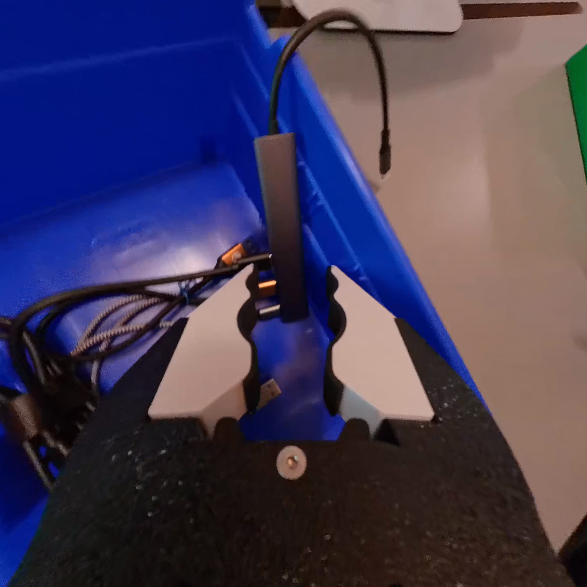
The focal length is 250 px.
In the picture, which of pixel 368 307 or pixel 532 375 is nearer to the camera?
pixel 368 307

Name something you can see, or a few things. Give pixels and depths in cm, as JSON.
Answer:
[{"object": "glossy blue bin", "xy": [133, 133], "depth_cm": 14.2}, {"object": "slim dark bar-shaped hub", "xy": [282, 222], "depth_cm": 14.1}]

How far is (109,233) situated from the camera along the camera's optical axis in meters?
0.166

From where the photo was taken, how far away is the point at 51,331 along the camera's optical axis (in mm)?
151

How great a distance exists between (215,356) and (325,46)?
12.25 inches

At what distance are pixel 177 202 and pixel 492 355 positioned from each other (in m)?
0.334

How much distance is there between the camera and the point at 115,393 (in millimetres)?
67

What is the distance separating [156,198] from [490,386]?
0.352m

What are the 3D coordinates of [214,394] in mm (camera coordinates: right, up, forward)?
(-21, -27, 67)

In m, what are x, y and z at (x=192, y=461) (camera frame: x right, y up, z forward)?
(-0.021, -0.034, 0.050)

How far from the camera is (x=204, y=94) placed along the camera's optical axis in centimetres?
14.2

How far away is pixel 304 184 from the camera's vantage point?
0.448 feet

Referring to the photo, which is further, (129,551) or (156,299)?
(156,299)

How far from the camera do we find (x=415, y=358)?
0.078 meters

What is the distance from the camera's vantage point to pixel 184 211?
182mm

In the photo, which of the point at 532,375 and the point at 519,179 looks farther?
the point at 519,179

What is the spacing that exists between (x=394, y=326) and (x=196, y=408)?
7.0cm

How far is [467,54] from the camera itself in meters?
0.302
